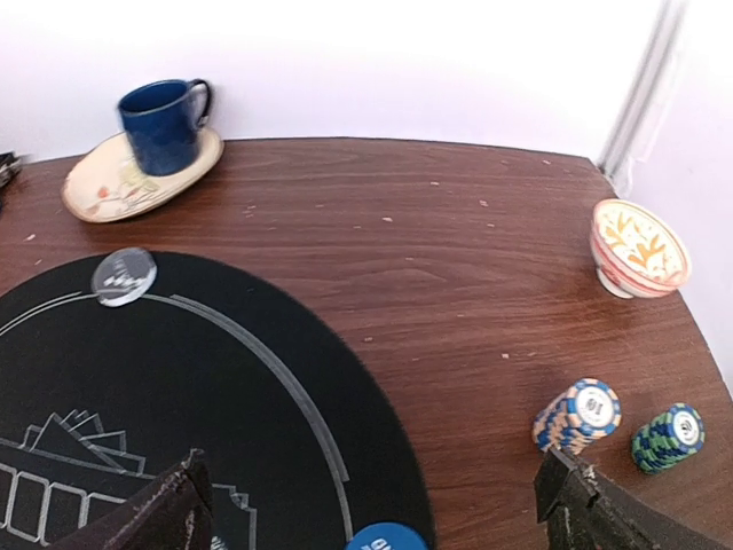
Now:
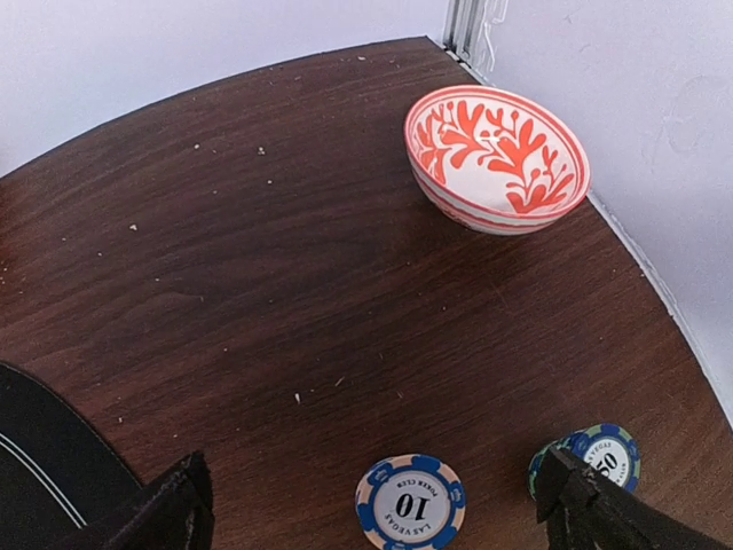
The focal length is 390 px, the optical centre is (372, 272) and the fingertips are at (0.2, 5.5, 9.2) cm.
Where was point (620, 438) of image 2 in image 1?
[693, 415]
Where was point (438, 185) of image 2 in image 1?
[612, 252]
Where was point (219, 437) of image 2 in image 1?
[450, 367]
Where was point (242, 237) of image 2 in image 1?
[473, 253]
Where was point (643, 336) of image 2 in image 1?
[704, 387]
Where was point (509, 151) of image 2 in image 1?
[641, 251]
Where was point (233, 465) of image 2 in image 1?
[456, 387]
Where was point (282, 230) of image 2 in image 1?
[500, 257]
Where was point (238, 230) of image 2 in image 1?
[470, 248]
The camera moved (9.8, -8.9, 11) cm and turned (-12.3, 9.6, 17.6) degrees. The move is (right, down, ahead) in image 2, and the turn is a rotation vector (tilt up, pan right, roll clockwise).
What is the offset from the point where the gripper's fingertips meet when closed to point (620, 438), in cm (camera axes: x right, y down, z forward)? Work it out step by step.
Match in image 1: (693, 415)
Lens distortion: too large to triangulate
Depth: about 14.0 cm
Right of the camera: about 11.2 cm
Down from the camera: about 7.5 cm
From the fingertips = (right, down, depth) - fingertips = (11.2, 7.5, 14.0) - (0.2, 5.5, 9.2) = (11.0, 2.0, 4.8) cm
Would closing now pinch that exact spot? no
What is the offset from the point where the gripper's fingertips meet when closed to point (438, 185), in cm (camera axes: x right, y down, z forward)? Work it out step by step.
Match in image 1: (612, 252)
Lens distortion: too large to triangulate
Depth: about 19.0 cm
Right of the camera: about 3.3 cm
Down from the camera: about -4.4 cm
From the fingertips = (right, down, depth) - fingertips = (3.3, -4.4, 19.0) - (0.2, 5.5, 9.2) = (3.1, -9.9, 9.8) cm
Would closing now pinch that exact spot? no
